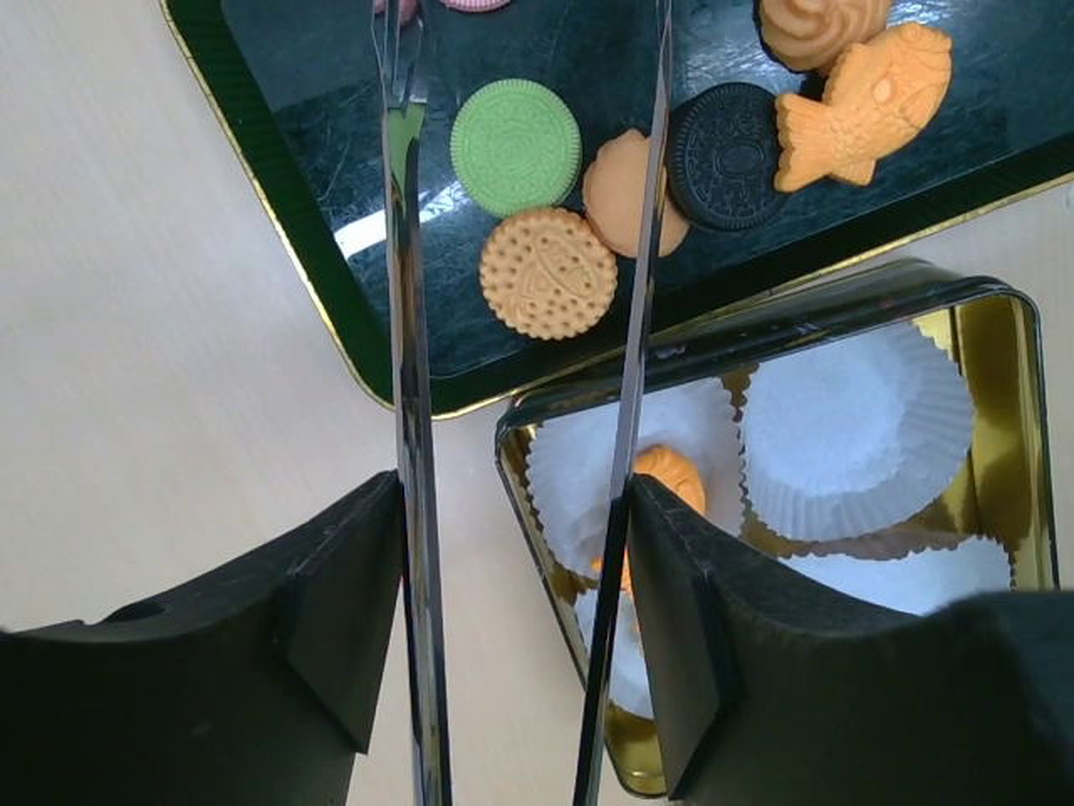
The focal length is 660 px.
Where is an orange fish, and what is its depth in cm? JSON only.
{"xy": [885, 91], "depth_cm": 19.8}
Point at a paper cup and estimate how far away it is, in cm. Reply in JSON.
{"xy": [860, 420], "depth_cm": 25.0}
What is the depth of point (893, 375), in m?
0.237
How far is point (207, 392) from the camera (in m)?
0.271
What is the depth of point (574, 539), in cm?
26.3
